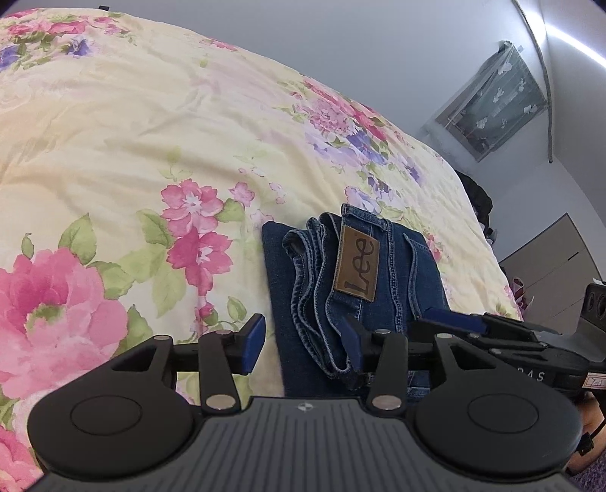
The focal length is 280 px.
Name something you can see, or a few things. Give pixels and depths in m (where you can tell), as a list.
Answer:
- curtained window [496,98]
- blue jeans [383,265]: 0.317 m
- floral bedspread [151,151]: 0.268 m

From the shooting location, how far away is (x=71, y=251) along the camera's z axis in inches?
6.93

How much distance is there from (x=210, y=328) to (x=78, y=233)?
14.6 cm

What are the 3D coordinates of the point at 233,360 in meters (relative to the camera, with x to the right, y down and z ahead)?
(-0.026, 0.039, 0.094)

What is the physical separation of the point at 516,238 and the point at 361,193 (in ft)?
9.902

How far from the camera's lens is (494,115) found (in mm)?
1835

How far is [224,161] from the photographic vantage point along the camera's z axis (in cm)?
32.4

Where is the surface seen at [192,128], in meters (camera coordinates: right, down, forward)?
(-0.145, -0.161, 0.323)

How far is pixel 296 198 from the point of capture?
361 mm

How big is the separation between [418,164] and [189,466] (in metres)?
0.833

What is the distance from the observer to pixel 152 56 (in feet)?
1.204

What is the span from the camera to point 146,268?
0.212 metres

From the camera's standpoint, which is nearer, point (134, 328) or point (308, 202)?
point (134, 328)

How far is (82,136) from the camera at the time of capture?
0.728 ft

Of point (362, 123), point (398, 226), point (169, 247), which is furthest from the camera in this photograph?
point (362, 123)

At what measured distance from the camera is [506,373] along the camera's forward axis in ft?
0.199

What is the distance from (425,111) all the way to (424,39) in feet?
2.023

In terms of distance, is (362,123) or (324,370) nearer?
(324,370)
